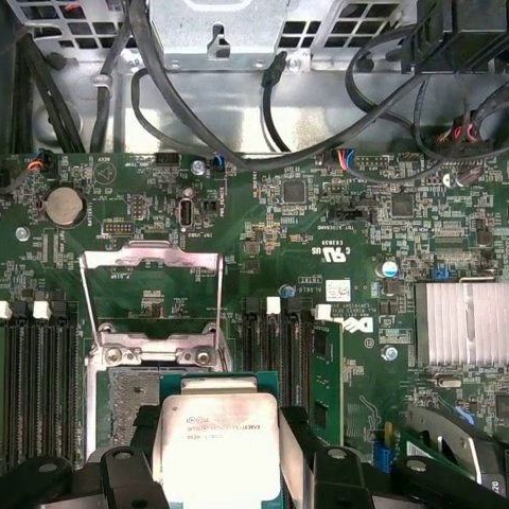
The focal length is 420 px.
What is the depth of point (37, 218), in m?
0.227
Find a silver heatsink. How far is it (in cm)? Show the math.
Location: (466, 318)
Endpoints: (465, 282), (465, 364)
Size in pixels = 364 − 282 = 82 px
True size ≈ 4.1 cm
Depth = focal length × true size / size in pixels = 420 × 4.1 / 82 = 21.0 cm
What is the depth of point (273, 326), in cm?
21.7
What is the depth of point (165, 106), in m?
0.243
